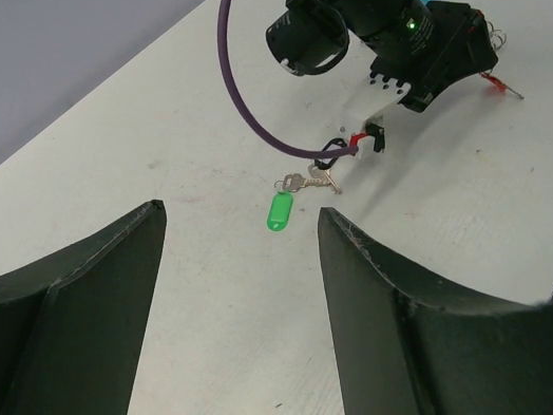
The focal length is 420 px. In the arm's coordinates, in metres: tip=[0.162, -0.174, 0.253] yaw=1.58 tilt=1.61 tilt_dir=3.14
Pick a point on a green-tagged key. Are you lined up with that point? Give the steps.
Green-tagged key: at (282, 203)
Where the gripper would land if it went straight down: (334, 387)
Offset right in the picture: about -0.035 m
Offset up in the picture: about 0.182 m
Picture right, in the arm's axes = (cos(yaw), sin(yaw)) = (cos(1.58), sin(1.58)) = (-0.009, 1.000)
Picture up, in the arm's axes = (-sin(yaw), cos(yaw)) = (-1.000, -0.009)
Move = offset right * picture right + offset up * picture up = -0.035 * (-0.009, 1.000) + 0.182 * (-1.000, -0.009) = (-0.182, -0.037) m
Target = tip + move = (0.162, -0.174) + (-0.182, -0.037) = (-0.020, -0.211) m
Length of the move = sqrt((-0.182)^2 + (-0.037)^2) = 0.186 m
Lined up (within 0.02 m)? 0.186 >= 0.02, so no
